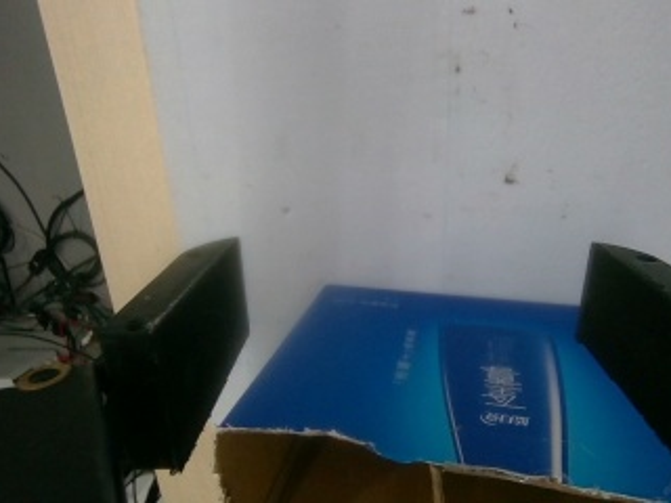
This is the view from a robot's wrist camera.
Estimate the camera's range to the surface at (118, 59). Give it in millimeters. 338 mm
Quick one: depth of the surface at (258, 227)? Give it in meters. 0.342 m
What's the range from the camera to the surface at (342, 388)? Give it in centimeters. 22.3 cm
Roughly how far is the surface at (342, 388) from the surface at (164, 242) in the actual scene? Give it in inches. 9.2 in
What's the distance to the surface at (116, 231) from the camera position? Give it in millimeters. 400 mm
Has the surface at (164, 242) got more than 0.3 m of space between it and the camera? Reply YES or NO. YES
